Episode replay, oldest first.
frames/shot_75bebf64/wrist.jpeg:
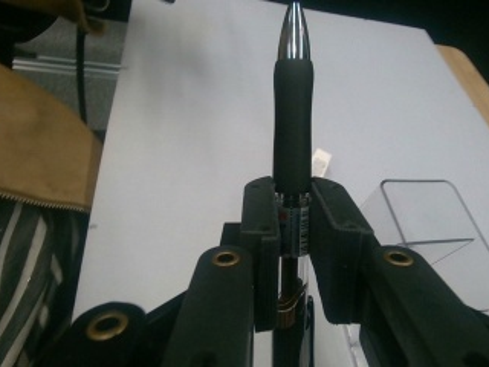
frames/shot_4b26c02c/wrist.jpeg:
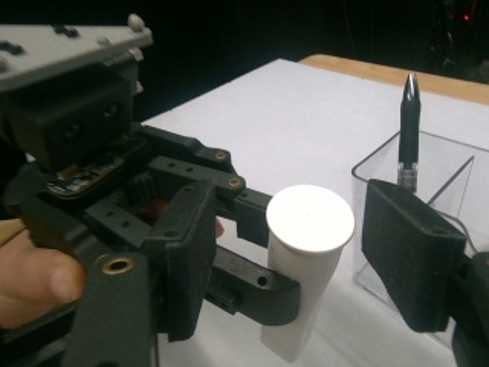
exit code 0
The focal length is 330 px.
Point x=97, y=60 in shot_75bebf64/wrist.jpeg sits 1257 mm from the camera.
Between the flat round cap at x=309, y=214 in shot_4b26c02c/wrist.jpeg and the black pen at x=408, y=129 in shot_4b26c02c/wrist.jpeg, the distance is 133 mm.
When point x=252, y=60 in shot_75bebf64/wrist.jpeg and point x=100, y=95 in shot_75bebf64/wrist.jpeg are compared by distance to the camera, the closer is point x=252, y=60 in shot_75bebf64/wrist.jpeg.
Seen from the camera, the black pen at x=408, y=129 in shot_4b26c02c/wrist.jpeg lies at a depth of 198 mm.
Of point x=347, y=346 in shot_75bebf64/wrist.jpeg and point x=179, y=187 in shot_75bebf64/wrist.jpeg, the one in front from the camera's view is point x=347, y=346 in shot_75bebf64/wrist.jpeg.
